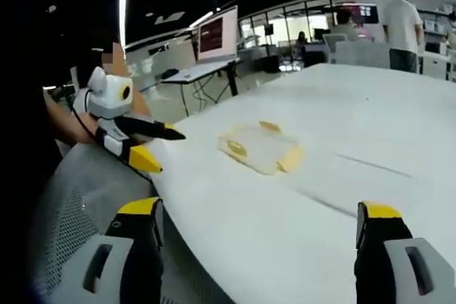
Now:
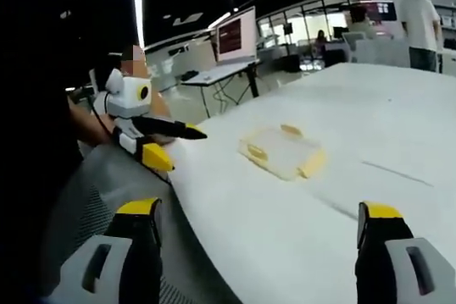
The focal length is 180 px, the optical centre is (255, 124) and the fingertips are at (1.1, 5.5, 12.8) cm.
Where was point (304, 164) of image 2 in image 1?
[283, 159]
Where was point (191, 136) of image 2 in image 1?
[170, 137]
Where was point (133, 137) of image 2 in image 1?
[119, 139]
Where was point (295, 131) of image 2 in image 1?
[274, 128]
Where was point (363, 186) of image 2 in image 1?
[342, 179]
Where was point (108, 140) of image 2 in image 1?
[90, 140]
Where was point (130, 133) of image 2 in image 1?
[115, 135]
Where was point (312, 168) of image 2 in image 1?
[291, 162]
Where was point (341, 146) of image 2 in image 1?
[319, 141]
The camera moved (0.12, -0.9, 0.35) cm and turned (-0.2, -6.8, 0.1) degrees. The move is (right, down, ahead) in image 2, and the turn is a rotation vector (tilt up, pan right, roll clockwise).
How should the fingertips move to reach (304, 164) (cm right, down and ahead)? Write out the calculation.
In image 1: (283, 159)
Lens distortion: small
With the camera's turn undone = (283, 159) rotated by (0.2, 6.8, -0.1) degrees = (305, 159)
Shift in y = 159 - 164 = -5 px, too small to triangulate
Estimated depth ≈ 29.0 cm
Right of the camera ≈ 8.3 cm
Down from the camera ≈ 6.7 cm
From the fingertips = (right, down, depth) - fingertips = (8.3, 6.7, 29.0) - (1.1, 5.5, 12.8) = (7.2, 1.2, 16.2) cm
Is that point where the fingertips would close? no
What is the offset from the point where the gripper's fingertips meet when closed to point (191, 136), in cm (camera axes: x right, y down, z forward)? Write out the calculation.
In image 1: (170, 137)
Lens distortion: small
With the camera's turn undone = (170, 137) rotated by (0.2, 6.8, -0.1) degrees = (195, 136)
Shift in x = 195 - 191 = 4 px, too small to triangulate
Estimated depth ≈ 30.6 cm
Right of the camera ≈ -11.4 cm
Down from the camera ≈ 2.1 cm
From the fingertips = (right, down, depth) - fingertips = (-11.4, 2.1, 30.6) - (1.1, 5.5, 12.8) = (-12.5, -3.4, 17.8) cm
Is that point where the fingertips would close? no
